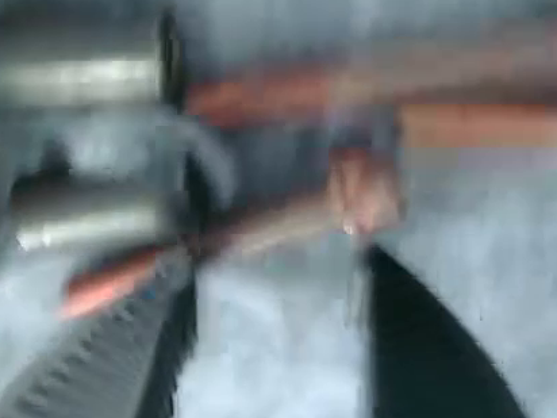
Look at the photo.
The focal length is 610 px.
Identify the one closer to the camera: point <244, 375> or point <52, 240>. Answer: Measured from the camera, the closer of point <244, 375> and point <52, 240> is point <52, 240>.
How much distance separates the camera from point <104, 334> in centimeters? Round it. Answer: The range from the camera to point <104, 334> is 10 centimeters.
Does the camera see point <448, 392> from a shorter distance than point <479, 146>? Answer: yes
Depth reading at point <84, 246> in centimeters? Round it. Answer: From the lens, point <84, 246> is about 14 centimeters away.
From the camera, how far is point <308, 104> in centimeters? Round it. Answer: Measured from the camera, point <308, 104> is 12 centimeters away.
